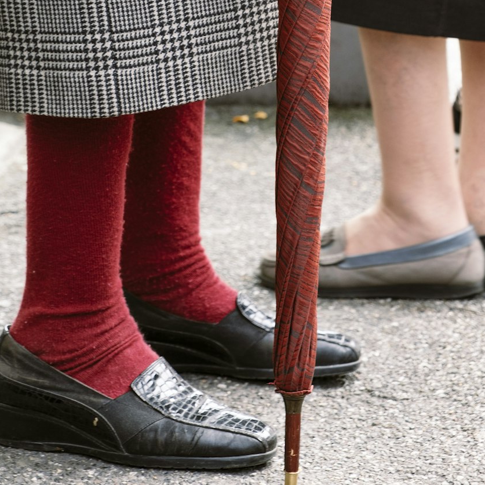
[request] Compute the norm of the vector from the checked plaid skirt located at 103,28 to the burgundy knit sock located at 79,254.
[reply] around 0.7 feet
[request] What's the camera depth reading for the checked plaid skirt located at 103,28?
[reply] around 4.4 feet
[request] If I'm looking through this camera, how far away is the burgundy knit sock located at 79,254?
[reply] around 4.7 feet
